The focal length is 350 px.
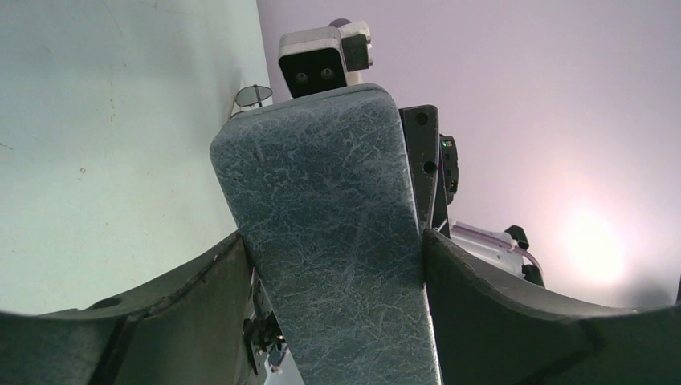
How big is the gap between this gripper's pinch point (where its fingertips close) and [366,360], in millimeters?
56

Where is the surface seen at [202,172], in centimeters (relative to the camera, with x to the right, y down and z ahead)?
(-17.8, -2.8, 43.9)

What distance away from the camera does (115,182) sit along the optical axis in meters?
0.29

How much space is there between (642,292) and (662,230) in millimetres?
169

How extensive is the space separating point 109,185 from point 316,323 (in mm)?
241

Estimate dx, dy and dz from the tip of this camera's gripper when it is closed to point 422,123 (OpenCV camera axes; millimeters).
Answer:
(52, -63, 69)

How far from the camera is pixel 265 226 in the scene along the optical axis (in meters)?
0.13

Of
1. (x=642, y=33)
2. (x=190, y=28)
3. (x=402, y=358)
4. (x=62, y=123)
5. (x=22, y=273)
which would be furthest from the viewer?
(x=642, y=33)

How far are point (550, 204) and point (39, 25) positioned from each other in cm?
92.1

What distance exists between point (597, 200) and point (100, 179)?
949 mm

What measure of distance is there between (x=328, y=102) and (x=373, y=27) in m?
0.70

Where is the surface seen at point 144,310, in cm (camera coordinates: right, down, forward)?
(-3.7, 2.2, 6.5)

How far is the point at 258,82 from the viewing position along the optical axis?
2.223 feet

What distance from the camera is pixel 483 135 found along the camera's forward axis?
0.78 metres

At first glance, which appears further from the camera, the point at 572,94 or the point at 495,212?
the point at 495,212

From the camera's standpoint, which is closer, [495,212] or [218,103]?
[218,103]

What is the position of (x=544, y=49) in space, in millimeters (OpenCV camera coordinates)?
(422, -303, 715)

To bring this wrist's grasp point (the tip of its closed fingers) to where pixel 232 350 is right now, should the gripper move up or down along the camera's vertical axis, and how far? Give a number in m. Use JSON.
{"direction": "down", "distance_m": 0.034}

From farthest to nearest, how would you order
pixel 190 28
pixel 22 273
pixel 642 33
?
pixel 642 33 > pixel 190 28 > pixel 22 273

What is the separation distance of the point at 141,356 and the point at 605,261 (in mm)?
1046

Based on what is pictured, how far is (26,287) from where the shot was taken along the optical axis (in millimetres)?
215

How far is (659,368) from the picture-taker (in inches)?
1.61

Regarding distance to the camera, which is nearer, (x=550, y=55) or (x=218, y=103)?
(x=218, y=103)

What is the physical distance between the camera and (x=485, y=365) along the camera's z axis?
0.267ft

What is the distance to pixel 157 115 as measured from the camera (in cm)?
35.8

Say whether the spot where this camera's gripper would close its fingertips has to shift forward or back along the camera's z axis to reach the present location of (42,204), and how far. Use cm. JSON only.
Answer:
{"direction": "forward", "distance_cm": 7.9}

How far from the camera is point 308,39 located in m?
0.22
